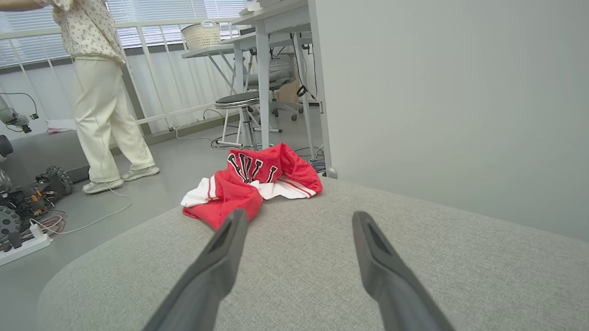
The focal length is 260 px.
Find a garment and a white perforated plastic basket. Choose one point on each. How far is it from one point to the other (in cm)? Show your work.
Garment: at (267, 173), depth ≈ 49.4 cm
White perforated plastic basket: at (200, 34), depth ≈ 192.0 cm
Gap across the image ≈ 129.1 cm
Depth gap = 192.0 - 49.4 = 142.6 cm
Total distance = sqrt(gap across the image^2 + depth gap^2) = sqrt(129.1^2 + 142.6^2) = 192.4 cm
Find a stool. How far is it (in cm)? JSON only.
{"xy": [241, 100], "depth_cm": 142.3}
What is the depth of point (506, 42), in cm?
42.1
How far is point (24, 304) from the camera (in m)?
0.926
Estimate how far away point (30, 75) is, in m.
2.190
